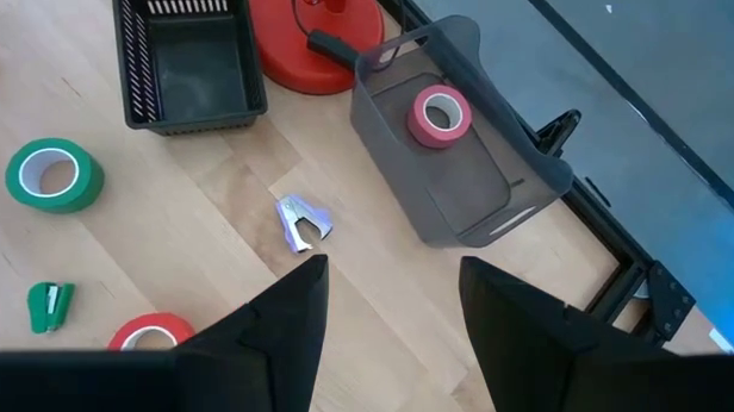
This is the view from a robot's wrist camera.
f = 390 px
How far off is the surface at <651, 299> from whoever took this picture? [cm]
Maybe 41.2 cm.
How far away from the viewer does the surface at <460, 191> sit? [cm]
Approximately 41.6 cm.
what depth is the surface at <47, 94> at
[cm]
Close to 34.9 cm.
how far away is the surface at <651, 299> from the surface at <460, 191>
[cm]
Around 23.3 cm.
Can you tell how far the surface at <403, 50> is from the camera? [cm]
Looks like 42.3 cm.
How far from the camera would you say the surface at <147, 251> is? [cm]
33.8 cm or so.
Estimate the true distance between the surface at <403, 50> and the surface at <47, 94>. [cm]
Just about 34.9 cm.
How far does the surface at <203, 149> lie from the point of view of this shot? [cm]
36.9 cm from the camera.
